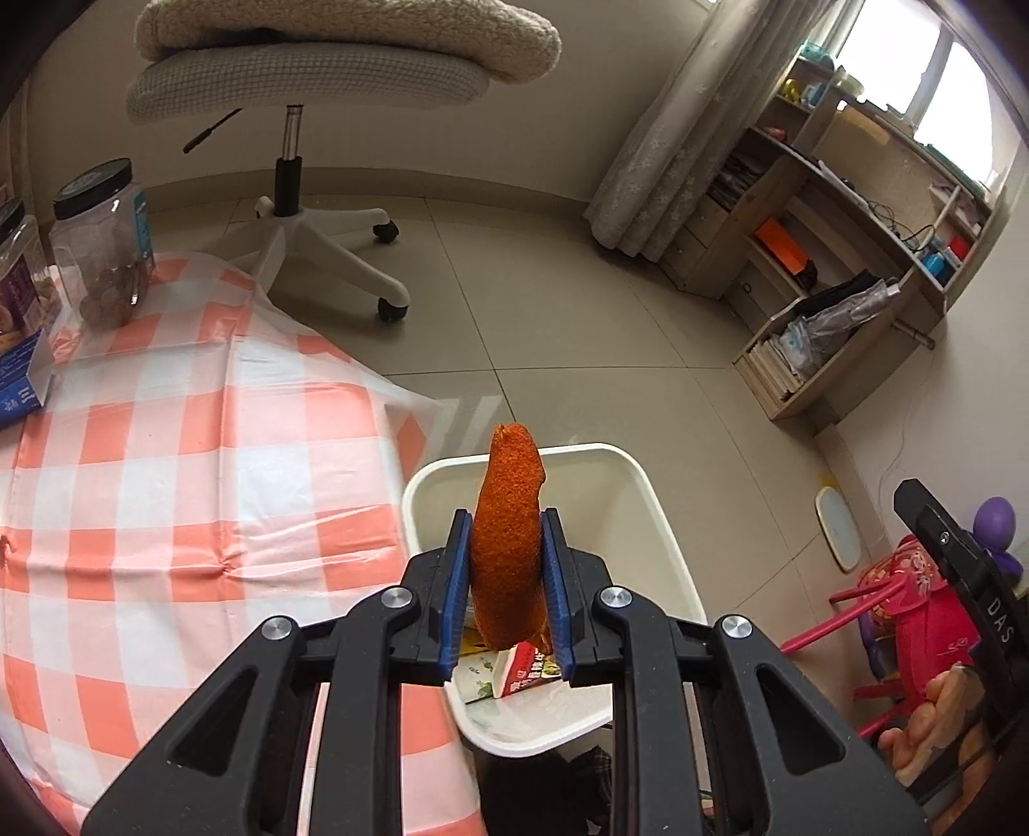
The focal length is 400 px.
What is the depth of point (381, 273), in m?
0.660
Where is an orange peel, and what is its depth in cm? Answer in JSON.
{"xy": [507, 534], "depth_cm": 10.4}
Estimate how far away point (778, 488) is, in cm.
88.2
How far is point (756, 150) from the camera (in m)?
0.950
